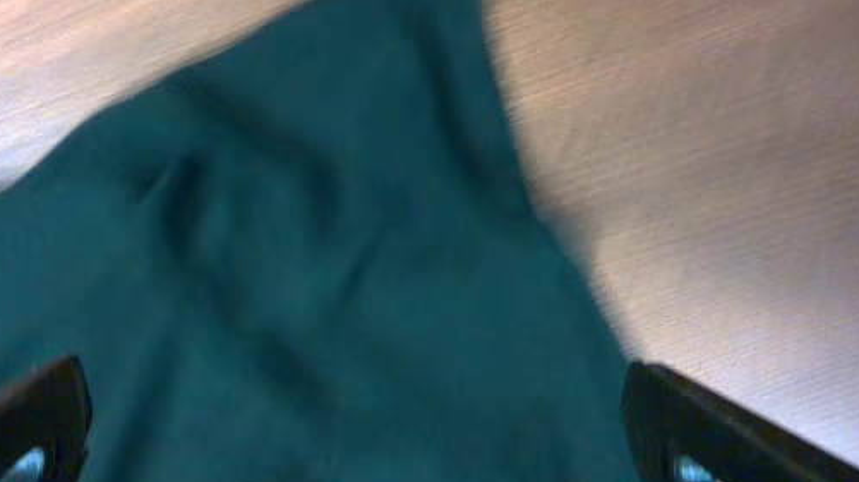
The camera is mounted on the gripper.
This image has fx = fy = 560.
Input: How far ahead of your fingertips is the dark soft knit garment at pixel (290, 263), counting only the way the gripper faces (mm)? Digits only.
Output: 156
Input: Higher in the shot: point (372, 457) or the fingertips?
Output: the fingertips
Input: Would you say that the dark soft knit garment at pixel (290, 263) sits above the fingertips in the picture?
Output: yes
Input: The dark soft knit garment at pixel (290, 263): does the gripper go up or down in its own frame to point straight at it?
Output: down
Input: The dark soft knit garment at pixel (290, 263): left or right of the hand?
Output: left
